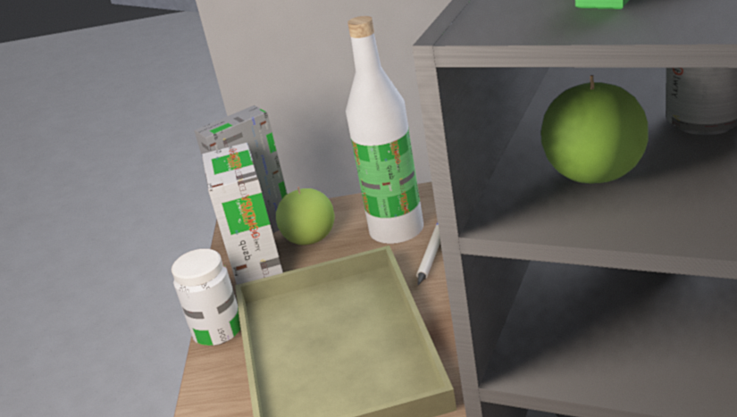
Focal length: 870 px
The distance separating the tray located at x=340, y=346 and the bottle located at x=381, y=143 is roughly 26.3 cm.
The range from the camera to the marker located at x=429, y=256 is 111.4 cm.
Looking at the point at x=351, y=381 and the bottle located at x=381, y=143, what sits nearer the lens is the point at x=351, y=381.
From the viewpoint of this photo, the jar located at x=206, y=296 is 100.8 cm away.
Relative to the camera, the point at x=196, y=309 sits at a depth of 101.6 cm.
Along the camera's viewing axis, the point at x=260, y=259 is 110.4 cm out.
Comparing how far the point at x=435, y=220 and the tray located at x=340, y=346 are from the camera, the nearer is the tray located at x=340, y=346.
